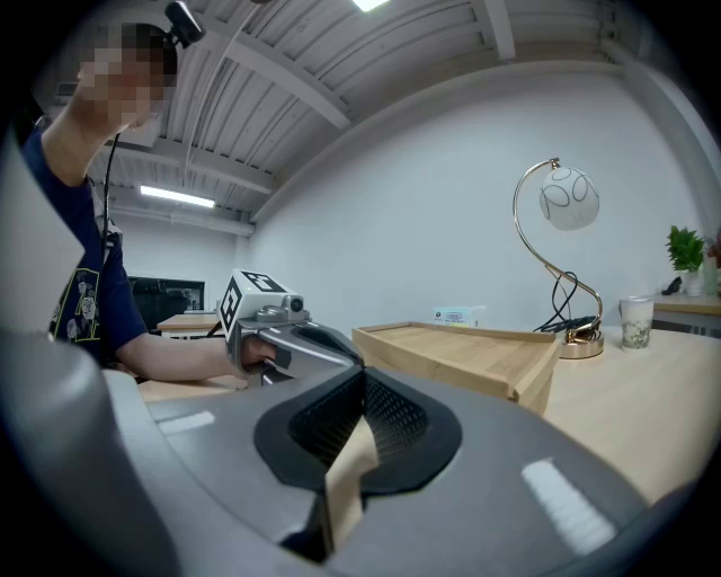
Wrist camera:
Can you tell how far the surface at <242, 248> is from the camera?
A: 22.2 ft
B: 46.9 ft
C: 10.6 ft
C
Out of the surface at <250, 241> and the surface at <393, 344>, which is closer in?
A: the surface at <250, 241>
B: the surface at <393, 344>
B
As seen in the photo, which lies farther from the camera: the surface at <288, 157> or the surface at <501, 336>?
A: the surface at <501, 336>
B: the surface at <288, 157>
B
Compute the depth of the surface at <404, 172> in camera coordinates.
A: 6.2 ft
B: 4.0 ft
B
Estimate the real-world distance between the surface at <393, 344> and the surface at <501, 336>.
A: 0.3 ft
B: 0.6 ft
B
What's the 3D distance the surface at <288, 157> to the surface at <404, 172>?
A: 6.5 ft
B: 4.0 ft
A
Guess how far the surface at <267, 246> is from the lens.
A: 38.1 ft
B: 13.9 ft
C: 8.4 ft
D: 23.0 ft
C
Can you measure the surface at <250, 241> to the surface at <267, 246>?
A: 2.0 ft
B: 5.0 ft
C: 3.1 ft
C
